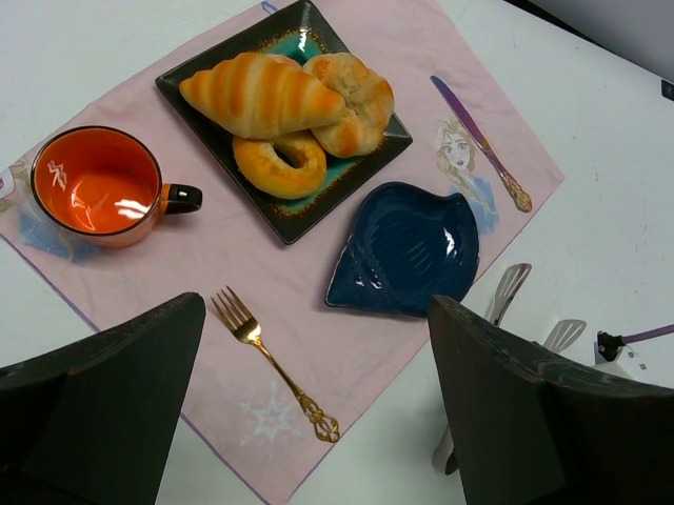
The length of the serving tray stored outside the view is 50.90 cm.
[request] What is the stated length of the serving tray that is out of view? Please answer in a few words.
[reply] 50.90 cm
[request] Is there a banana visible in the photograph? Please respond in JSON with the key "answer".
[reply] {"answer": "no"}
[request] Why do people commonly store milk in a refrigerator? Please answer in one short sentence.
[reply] Cold temperatures slow the growth of bacteria that cause milk to spoil.
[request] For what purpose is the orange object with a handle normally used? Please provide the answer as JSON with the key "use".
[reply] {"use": "holding beverages for drinking"}
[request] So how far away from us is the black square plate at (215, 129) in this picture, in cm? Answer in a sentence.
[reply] From the lens, the black square plate at (215, 129) is about 40.9 cm away.
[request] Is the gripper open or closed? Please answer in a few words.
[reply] The gripper is open.
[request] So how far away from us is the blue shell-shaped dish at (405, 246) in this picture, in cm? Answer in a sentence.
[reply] Seen from the camera, the blue shell-shaped dish at (405, 246) lies at a depth of 47.3 cm.
